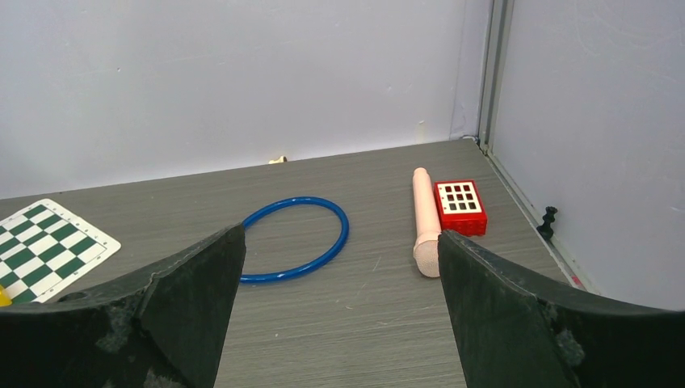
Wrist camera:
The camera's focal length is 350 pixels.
What is the depth value of the spot at pixel 111,92? (in inches) Spell it out.
=> twenty-seven inches
How far is the spot at pixel 284,122 from me, looking through this camera? (in inches) Spell it out.
=> twenty-nine inches
In terms of distance to the camera, which is greater: the spot at pixel 266,175 or the spot at pixel 630,212?
=> the spot at pixel 266,175
Work out how far the spot at pixel 365,230 is from the camera's viewpoint. (in inches) Spell it out.
=> twenty-two inches
